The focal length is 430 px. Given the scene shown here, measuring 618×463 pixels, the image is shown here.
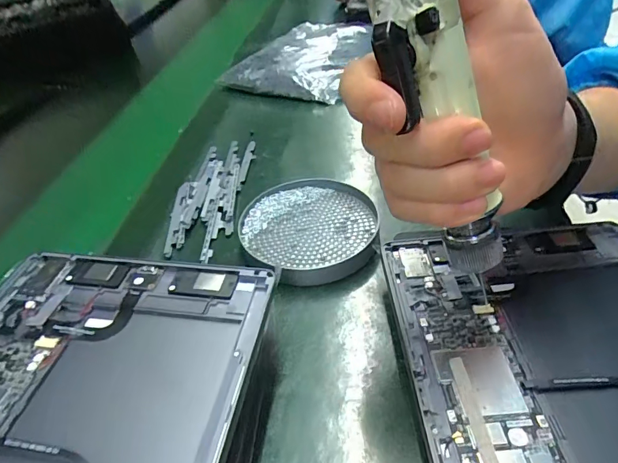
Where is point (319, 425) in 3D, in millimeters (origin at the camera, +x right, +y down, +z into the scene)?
(6, 109, 240)

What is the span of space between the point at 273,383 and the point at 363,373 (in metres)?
0.056

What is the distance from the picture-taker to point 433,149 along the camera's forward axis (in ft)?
0.570

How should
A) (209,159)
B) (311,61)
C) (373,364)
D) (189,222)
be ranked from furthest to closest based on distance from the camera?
(311,61)
(209,159)
(189,222)
(373,364)

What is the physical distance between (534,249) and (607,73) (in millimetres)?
149

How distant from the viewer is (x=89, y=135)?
0.919 m

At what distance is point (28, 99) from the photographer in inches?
32.01

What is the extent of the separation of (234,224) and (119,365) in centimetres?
17.5

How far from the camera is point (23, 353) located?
0.743ft

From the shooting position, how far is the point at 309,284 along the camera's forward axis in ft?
1.042

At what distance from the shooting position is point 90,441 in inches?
7.46

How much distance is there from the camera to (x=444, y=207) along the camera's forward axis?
188mm

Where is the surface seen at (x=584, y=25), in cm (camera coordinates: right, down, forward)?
(51.2, -38.3, 79.1)

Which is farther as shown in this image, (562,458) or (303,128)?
(303,128)

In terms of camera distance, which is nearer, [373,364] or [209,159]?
[373,364]

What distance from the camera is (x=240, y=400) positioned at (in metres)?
0.198

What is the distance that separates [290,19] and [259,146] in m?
0.579

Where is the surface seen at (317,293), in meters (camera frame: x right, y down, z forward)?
(0.007, 0.047, 0.318)

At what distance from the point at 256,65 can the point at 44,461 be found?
0.517m

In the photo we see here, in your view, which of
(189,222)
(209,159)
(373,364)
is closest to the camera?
(373,364)

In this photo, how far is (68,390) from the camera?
8.35 inches

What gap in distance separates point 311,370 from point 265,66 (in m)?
0.443

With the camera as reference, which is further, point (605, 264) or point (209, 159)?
point (209, 159)
